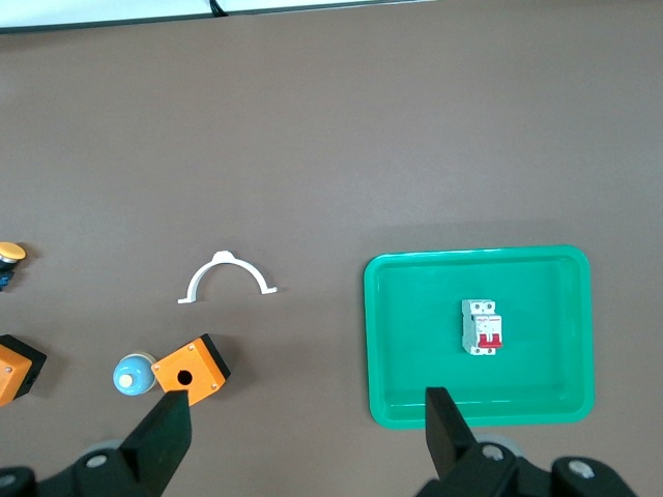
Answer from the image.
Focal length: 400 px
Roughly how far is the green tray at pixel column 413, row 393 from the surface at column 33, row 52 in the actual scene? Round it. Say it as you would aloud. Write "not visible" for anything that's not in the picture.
eighty centimetres

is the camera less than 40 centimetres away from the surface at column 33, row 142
nope

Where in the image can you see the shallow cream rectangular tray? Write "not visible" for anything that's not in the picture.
not visible

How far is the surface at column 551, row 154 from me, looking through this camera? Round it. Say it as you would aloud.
sixty-one centimetres

